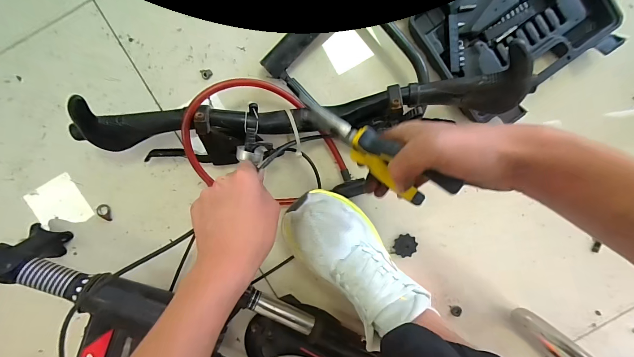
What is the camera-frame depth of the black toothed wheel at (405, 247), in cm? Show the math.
Edges: (393, 245), (417, 245)
Real size across the line of sight ≈ 3.7 cm
Size in the image = 417 − 393 = 24 px
Focal length ≈ 290 px
Distance from the camera = focal length × real size / size in the image = 290 × 3.7 / 24 = 44.7 cm
